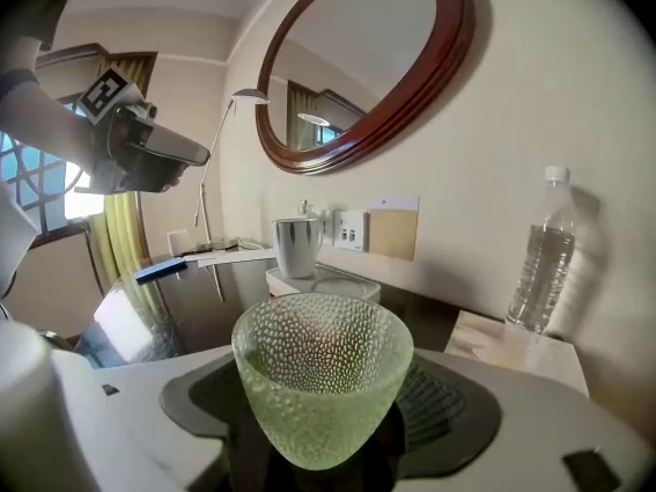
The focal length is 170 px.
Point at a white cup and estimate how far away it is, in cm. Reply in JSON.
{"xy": [297, 237], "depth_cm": 25.3}
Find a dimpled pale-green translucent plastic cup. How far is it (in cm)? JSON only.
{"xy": [324, 361], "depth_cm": 9.8}
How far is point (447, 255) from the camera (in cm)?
25.7
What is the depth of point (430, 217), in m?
0.265
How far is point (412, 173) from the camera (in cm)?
27.0
